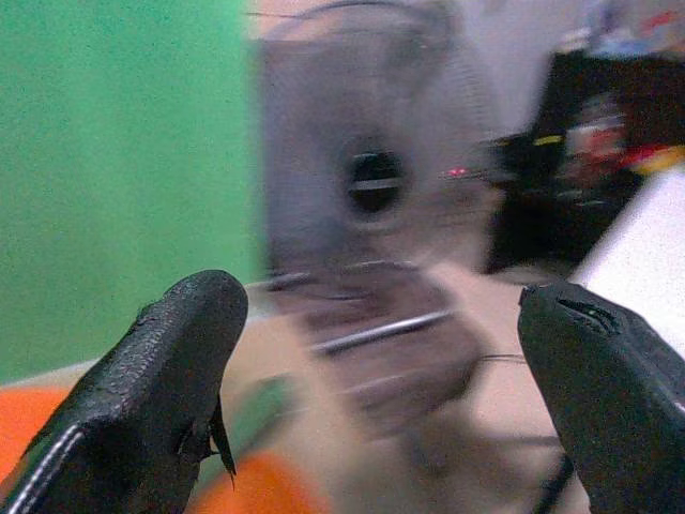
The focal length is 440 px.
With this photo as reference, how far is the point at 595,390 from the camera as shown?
0.242 feet

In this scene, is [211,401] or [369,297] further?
[369,297]

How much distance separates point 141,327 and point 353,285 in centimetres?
76.4

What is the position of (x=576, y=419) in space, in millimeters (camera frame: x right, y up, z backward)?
(42, -30, -79)

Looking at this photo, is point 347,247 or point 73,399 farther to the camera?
point 347,247

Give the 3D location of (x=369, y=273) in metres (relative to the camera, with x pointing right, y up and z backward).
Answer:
(0.046, -0.033, -0.850)

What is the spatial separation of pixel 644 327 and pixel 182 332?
2.94 inches

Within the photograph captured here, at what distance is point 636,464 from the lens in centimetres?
6.6

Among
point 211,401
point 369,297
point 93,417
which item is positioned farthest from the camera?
point 369,297

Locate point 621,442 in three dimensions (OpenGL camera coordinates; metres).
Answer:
(0.044, -0.029, -0.069)

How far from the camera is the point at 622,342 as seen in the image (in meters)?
0.068

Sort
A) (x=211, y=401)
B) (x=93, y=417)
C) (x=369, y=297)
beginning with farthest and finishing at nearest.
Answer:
1. (x=369, y=297)
2. (x=211, y=401)
3. (x=93, y=417)

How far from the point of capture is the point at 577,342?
3.06 inches

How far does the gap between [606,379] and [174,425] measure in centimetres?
6.9

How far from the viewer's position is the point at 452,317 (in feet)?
2.622

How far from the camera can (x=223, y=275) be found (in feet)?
0.317

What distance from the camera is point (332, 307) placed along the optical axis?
792 millimetres

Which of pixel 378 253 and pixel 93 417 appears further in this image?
pixel 378 253

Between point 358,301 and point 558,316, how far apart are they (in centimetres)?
72.7

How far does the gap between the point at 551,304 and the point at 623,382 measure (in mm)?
21

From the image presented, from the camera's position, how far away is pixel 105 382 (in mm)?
61

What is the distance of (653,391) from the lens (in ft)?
0.203
